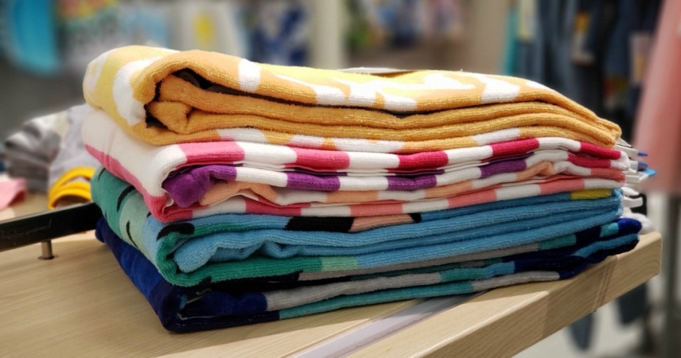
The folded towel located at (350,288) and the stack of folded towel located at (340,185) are 7.9 cm apart.
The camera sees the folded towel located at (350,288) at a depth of 71.0 cm.
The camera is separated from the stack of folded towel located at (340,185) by 68.3 cm.
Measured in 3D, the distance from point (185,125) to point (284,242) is 10.5 cm.
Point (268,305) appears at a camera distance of 68.7 cm.
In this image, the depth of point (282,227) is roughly 68.1 cm.
